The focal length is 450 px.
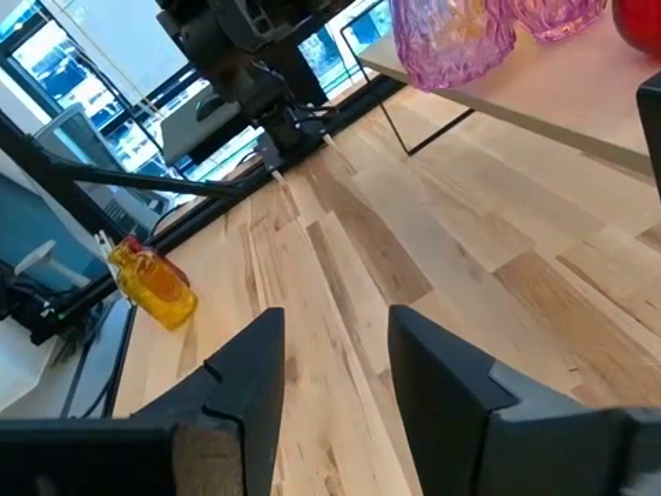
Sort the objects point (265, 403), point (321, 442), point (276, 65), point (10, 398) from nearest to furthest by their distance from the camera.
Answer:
point (265, 403) → point (321, 442) → point (276, 65) → point (10, 398)

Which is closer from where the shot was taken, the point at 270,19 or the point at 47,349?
the point at 270,19

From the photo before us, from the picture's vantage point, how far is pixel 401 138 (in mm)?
642

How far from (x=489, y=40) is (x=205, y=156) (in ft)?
3.13

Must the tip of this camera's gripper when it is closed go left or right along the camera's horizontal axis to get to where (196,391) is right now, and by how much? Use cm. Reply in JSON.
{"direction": "left", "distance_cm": 2.1}

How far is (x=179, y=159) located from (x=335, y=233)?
2.331ft

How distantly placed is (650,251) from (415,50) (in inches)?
8.42

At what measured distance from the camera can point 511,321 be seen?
0.34 m

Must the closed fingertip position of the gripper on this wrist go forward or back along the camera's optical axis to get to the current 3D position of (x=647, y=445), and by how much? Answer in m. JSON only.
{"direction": "back", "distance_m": 0.071}

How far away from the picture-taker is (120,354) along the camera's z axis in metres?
0.63

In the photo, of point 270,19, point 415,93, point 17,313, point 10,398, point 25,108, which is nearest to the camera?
point 270,19

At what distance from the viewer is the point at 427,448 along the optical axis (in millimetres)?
82

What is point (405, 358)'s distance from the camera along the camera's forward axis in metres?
0.09

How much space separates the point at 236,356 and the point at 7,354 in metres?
3.56

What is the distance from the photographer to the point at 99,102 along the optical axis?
3320mm

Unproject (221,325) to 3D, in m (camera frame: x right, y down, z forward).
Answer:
(-0.136, 0.096, 0.544)

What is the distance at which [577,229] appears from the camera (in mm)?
368

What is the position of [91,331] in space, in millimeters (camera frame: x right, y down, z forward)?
(-1690, 589, 3025)

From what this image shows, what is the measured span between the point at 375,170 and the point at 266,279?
0.688 feet

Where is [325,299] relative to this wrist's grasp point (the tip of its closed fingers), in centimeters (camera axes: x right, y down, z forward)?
(-0.8, 3.6, 36.3)

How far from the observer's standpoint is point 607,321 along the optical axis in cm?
30.2

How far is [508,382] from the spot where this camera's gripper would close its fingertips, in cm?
4.7

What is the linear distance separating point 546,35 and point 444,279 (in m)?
0.20

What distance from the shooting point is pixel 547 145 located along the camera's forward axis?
0.46 meters

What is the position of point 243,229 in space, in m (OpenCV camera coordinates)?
(-0.142, -0.030, 0.715)

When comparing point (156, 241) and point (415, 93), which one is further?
point (156, 241)

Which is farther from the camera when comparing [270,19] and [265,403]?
[270,19]
